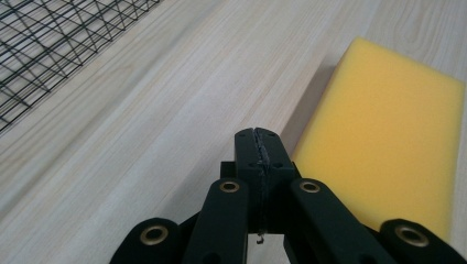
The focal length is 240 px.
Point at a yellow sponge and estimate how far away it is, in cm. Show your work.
Location: (378, 145)
Opposite edges: (317, 110), (453, 171)
Apparent size = sqrt((453 - 317)^2 + (171 - 110)^2) = 149 px
Physical size ≈ 7.0 cm
Distance from the camera = focal length * physical size / apparent size = 240 * 7.0 / 149 = 11.3 cm
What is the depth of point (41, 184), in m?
0.12
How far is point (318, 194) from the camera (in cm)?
6.8
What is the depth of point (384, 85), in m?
0.13
